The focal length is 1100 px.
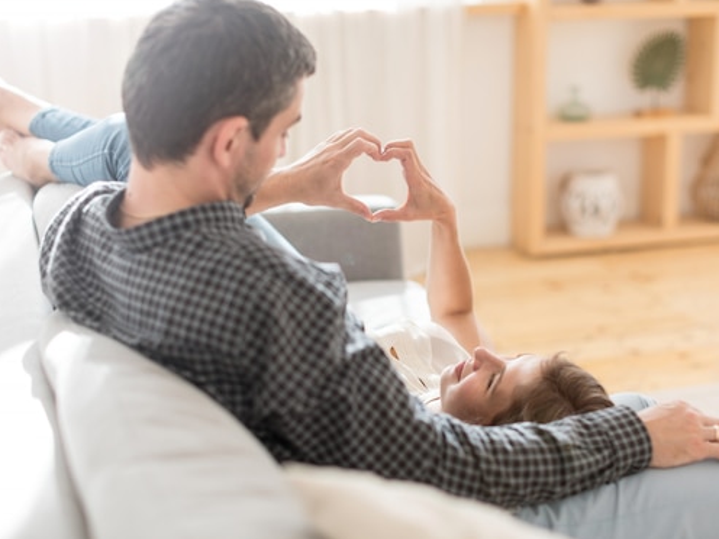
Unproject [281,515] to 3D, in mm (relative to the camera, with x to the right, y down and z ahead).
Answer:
(-56, 177, 788)

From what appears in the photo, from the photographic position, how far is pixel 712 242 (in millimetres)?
4253

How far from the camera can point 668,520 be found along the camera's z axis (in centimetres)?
132

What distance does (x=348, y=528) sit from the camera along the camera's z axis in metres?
0.77

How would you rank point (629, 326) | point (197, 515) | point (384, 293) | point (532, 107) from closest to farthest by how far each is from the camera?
point (197, 515) → point (384, 293) → point (629, 326) → point (532, 107)

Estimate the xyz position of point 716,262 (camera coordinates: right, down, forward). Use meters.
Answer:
(1.31, -0.02, 4.00)

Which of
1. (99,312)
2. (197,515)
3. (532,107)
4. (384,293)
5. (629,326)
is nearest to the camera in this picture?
(197,515)

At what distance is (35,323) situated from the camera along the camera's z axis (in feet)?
4.76

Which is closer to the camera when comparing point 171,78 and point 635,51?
point 171,78

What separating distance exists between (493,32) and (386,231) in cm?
173

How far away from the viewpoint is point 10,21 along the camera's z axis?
352 cm

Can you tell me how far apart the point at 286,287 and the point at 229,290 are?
2.3 inches

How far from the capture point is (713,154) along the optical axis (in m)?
4.34

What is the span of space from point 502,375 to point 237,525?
2.92ft

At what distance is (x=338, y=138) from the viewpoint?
1.89 metres

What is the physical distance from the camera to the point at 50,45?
356 cm

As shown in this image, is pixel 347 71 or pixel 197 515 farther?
pixel 347 71

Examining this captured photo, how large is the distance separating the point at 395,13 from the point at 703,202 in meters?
1.51

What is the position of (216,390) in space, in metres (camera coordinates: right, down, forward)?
(-0.15, 0.13, 1.14)

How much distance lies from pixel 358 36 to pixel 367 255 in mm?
1393

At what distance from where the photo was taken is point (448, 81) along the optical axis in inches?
151

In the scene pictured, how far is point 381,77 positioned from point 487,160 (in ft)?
2.12

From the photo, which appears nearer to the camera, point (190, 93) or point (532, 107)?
point (190, 93)
